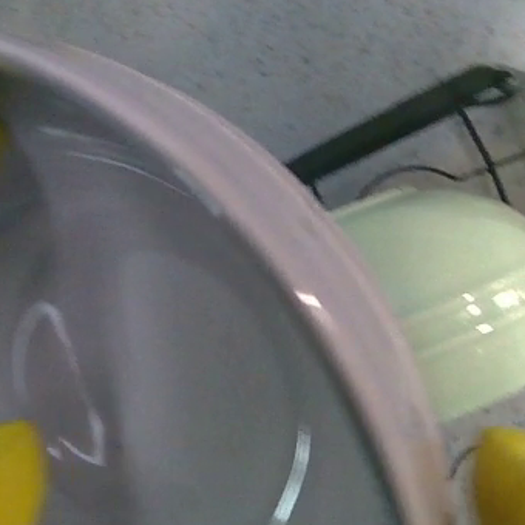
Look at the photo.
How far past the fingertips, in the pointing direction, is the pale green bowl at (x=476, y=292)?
Approximately 8.7 cm.
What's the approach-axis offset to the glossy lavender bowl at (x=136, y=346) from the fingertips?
Still 4.0 cm.
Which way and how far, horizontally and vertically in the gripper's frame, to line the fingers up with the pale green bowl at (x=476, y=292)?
It's 6.7 cm to the right and 2.4 cm down in the gripper's frame.
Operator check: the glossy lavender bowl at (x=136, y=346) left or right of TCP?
Looks like left.
